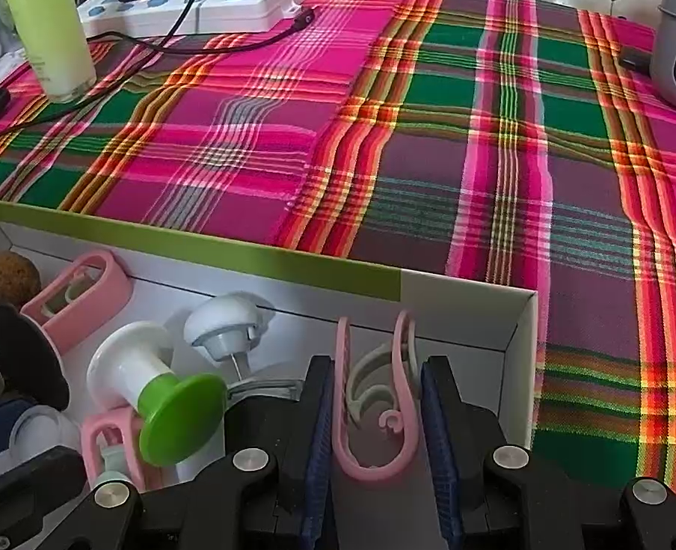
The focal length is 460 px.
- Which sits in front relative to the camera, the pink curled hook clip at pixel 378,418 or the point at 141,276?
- the pink curled hook clip at pixel 378,418
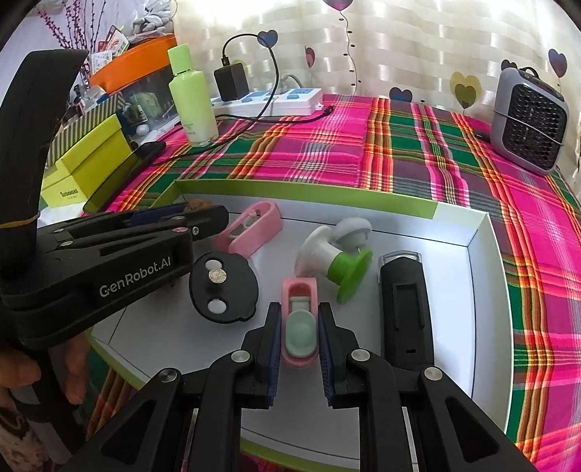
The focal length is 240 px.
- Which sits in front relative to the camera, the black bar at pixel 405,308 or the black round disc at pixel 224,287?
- the black bar
